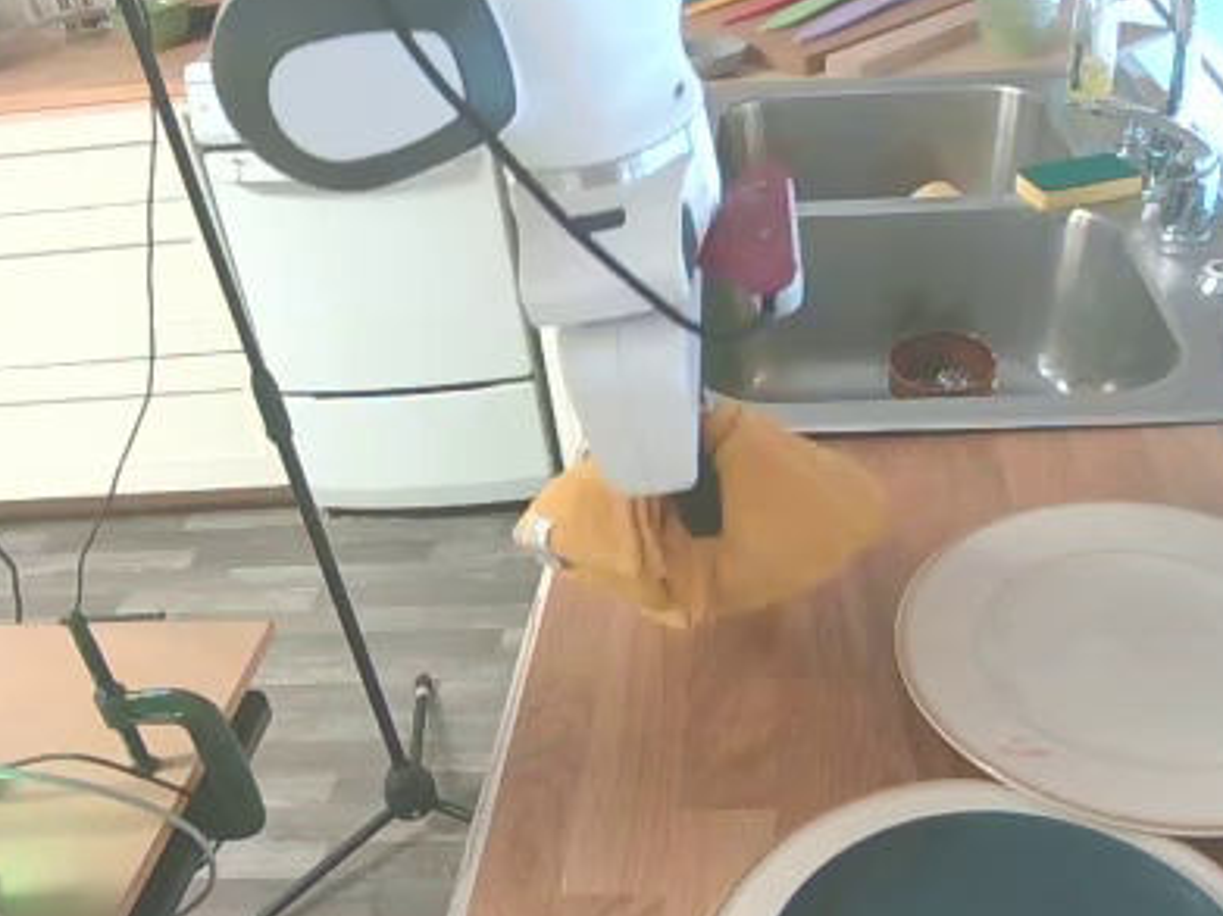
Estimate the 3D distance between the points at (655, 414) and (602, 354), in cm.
3.1
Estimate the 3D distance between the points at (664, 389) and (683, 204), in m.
0.072
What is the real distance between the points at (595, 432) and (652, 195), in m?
0.095
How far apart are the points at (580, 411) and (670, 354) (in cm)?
4.3
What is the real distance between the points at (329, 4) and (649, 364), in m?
0.170
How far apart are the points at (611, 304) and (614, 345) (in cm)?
1.7
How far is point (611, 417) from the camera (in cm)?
47.8
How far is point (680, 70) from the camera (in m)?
0.478
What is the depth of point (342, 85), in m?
0.435
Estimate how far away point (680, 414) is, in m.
0.476
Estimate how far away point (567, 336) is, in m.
0.473
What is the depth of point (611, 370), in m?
0.469
